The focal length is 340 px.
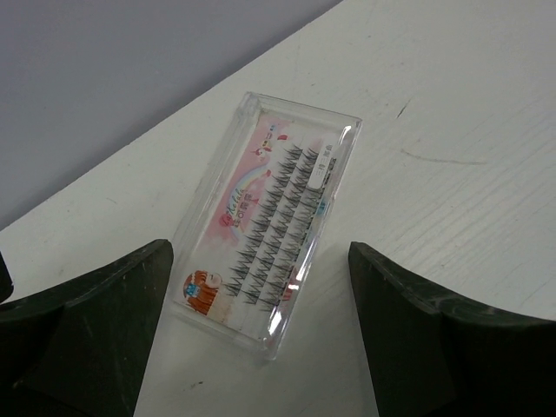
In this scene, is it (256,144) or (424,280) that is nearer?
(424,280)

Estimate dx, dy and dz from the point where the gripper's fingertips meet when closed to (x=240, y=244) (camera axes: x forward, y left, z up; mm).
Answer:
(15, 10, 1)

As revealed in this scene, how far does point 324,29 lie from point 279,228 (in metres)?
0.126

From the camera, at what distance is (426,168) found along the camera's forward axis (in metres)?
0.164

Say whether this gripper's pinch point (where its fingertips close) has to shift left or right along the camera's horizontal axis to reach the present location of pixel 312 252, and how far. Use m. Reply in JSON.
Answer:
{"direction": "right", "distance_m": 0.024}

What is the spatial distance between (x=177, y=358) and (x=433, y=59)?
20.0 centimetres

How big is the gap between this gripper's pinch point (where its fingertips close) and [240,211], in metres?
0.029

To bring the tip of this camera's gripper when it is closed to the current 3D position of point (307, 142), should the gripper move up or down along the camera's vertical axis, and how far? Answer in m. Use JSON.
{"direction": "up", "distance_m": 0.053}

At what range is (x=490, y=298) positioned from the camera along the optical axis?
0.464 feet

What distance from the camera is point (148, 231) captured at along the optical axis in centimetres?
17.3

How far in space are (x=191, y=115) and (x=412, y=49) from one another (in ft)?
0.424

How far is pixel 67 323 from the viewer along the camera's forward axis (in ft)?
0.252

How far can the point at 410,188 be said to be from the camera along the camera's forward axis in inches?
6.39

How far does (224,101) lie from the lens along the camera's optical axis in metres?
0.194

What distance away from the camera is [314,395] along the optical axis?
5.46 inches

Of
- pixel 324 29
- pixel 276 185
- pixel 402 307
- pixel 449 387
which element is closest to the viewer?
pixel 449 387

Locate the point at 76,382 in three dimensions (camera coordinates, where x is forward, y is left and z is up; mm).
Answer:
(81, 47, -41)

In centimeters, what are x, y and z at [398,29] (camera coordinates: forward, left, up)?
(19.5, -7.3, 10.5)

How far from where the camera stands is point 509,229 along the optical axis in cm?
15.0

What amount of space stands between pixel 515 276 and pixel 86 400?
16.2 centimetres

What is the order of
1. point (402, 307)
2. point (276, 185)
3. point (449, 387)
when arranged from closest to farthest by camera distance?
point (449, 387), point (402, 307), point (276, 185)

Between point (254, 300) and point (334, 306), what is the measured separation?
0.036m

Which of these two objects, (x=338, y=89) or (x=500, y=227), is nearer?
(x=500, y=227)

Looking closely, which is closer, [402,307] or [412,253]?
[402,307]

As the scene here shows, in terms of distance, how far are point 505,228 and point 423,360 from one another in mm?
103

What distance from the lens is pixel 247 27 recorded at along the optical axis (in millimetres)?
195

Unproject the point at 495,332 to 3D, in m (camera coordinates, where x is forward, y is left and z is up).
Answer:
(0.053, -0.035, -0.019)
